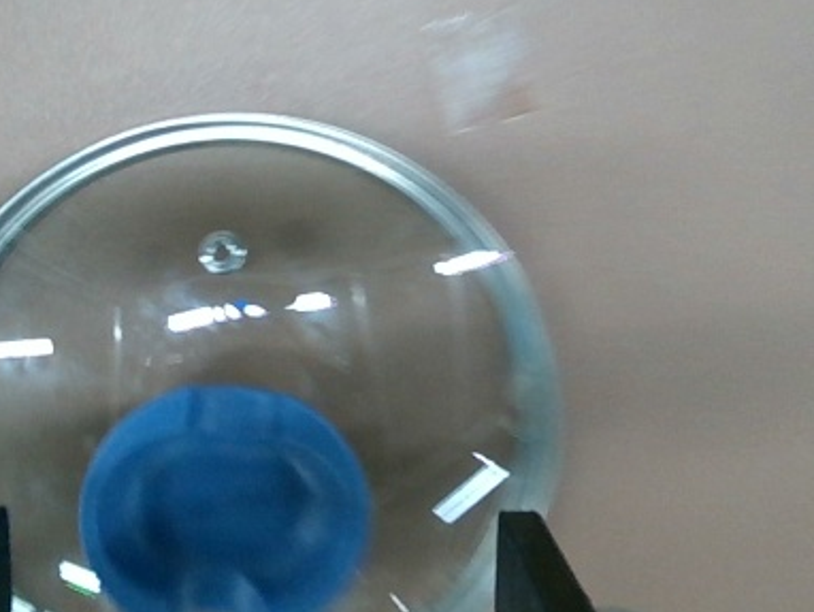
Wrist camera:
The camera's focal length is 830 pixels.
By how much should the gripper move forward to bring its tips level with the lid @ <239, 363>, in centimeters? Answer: The lid @ <239, 363> is 6.2 cm ahead.
